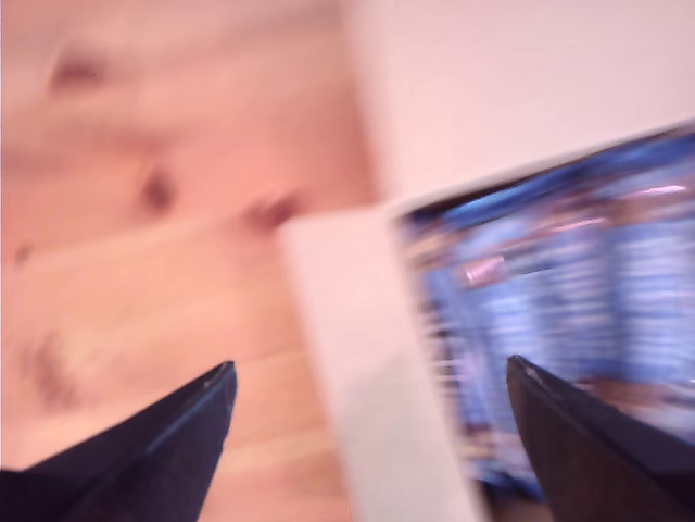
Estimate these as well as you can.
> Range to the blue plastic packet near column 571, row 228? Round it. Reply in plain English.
The photo places the blue plastic packet near column 571, row 228 at a depth of 24 cm.
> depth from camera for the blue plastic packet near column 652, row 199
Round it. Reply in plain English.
Looking through the camera, the blue plastic packet near column 652, row 199 is about 25 cm away.
